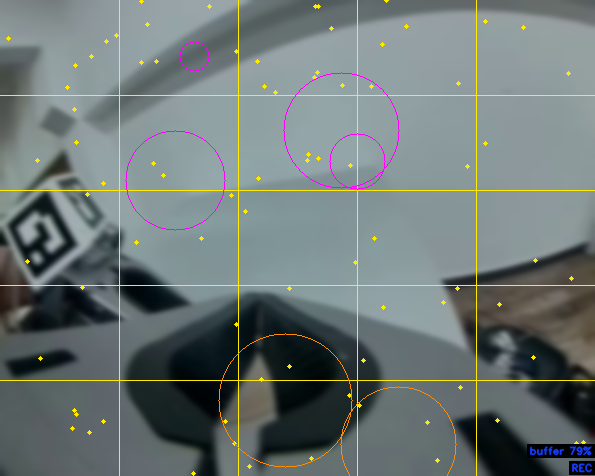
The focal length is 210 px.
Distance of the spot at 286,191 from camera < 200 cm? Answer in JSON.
{"answer": true}
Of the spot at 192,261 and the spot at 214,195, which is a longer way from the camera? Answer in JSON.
{"answer": "spot at 214,195"}
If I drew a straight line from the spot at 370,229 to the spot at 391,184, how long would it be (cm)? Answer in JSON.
{"answer_cm": 54.6}
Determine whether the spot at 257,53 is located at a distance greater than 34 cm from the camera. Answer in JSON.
{"answer": true}
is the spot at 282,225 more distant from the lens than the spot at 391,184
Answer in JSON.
{"answer": false}
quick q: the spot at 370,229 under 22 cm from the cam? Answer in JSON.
{"answer": false}
